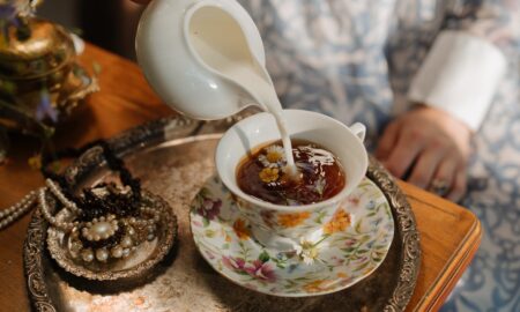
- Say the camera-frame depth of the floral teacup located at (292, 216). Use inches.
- I'd say 23.9 in.
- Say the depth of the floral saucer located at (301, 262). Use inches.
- I'd say 24.9 in.
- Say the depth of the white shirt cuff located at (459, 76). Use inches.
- I'd say 33.7 in.
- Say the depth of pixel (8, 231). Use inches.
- I'd say 26.4 in.
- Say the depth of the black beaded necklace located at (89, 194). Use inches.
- I'd say 26.2 in.
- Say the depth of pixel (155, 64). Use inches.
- I'd say 22.9 in.
